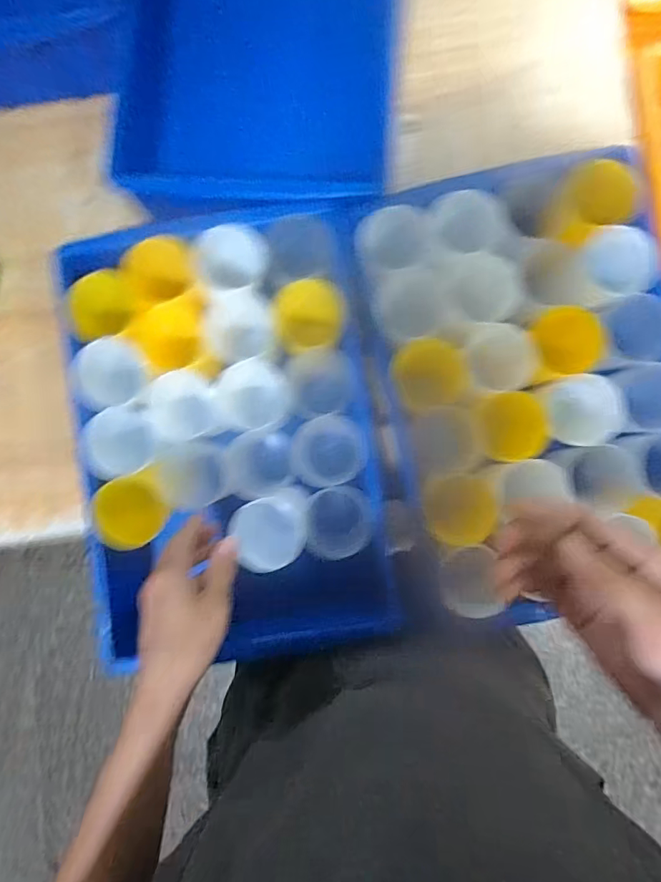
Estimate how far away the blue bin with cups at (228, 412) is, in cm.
47.4
